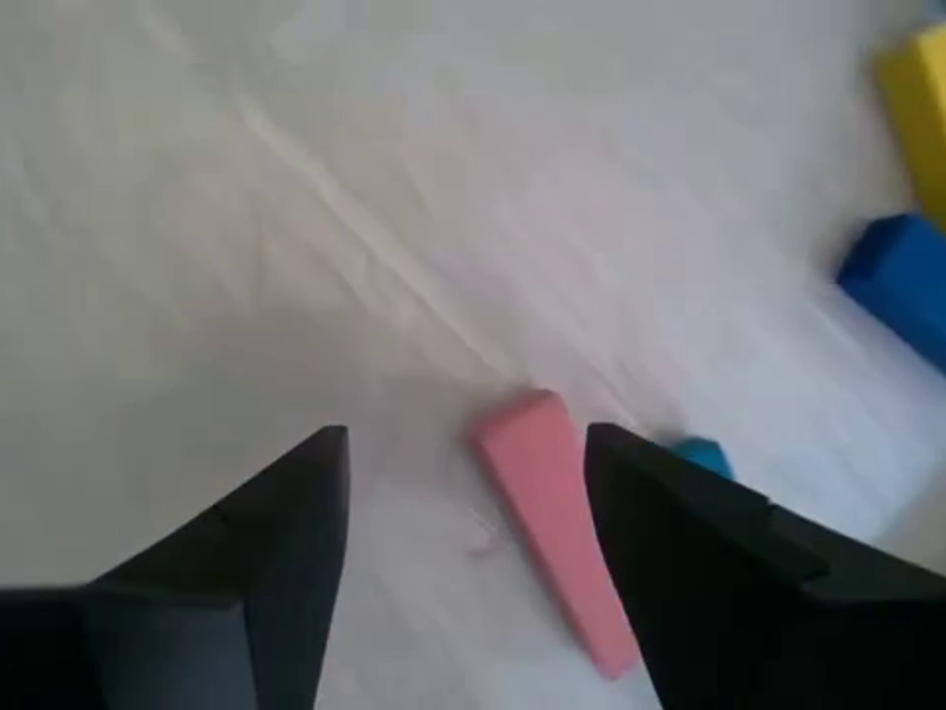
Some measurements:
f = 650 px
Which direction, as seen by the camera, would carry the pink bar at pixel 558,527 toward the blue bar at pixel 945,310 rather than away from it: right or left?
Right
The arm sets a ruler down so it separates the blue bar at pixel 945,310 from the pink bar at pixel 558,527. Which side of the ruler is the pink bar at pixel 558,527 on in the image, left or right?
Left
